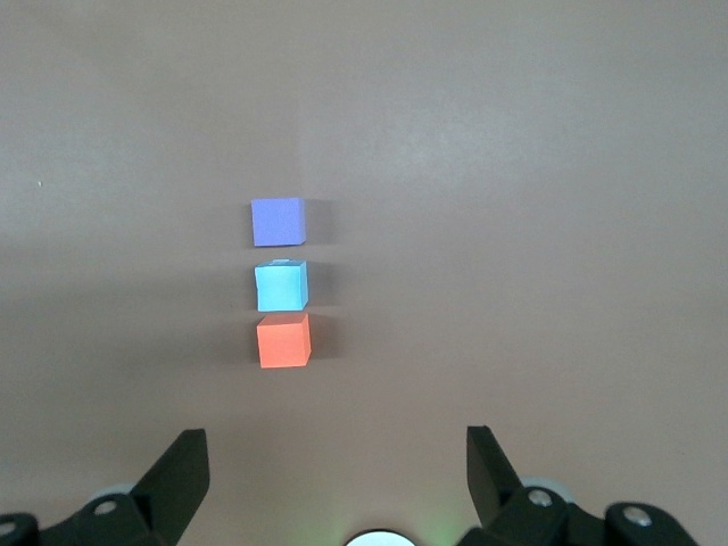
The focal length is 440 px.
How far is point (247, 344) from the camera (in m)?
0.661
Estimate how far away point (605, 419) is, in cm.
67.5
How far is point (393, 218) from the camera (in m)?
0.625
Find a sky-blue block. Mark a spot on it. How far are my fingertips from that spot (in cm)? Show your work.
Where the fingertips would meet: at (337, 435), depth ≈ 16.4 cm
Sky-blue block: at (281, 279), depth ≈ 58.2 cm
Forward = object depth − fingertip depth = 58.2 − 16.4 = 41.8 cm
Right of the fingertips ≈ -10.2 cm
Down from the fingertips ≈ -5.4 cm
Distance = √(forward² + right² + down²) = √(41.8² + (-10.2)² + (-5.4)²) = 43.4 cm
